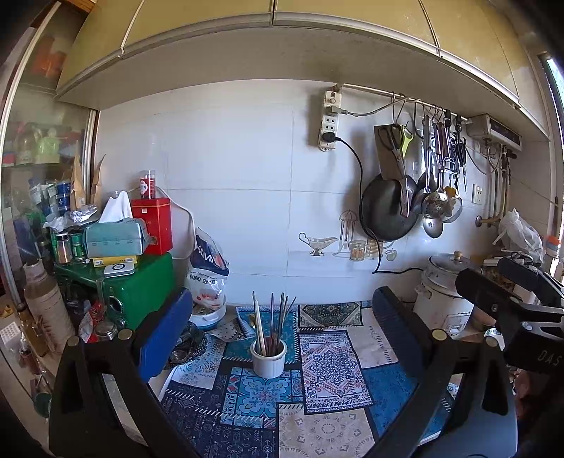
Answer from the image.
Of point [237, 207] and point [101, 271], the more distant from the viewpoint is point [237, 207].
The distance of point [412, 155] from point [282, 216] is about 51.8cm.
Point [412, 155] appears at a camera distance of 64.5cm.
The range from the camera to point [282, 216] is 70.9cm.
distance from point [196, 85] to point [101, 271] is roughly 69.2cm
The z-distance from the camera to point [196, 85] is 61.3cm.
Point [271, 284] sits 75.9cm from the camera.
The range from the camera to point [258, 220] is 71.3cm.
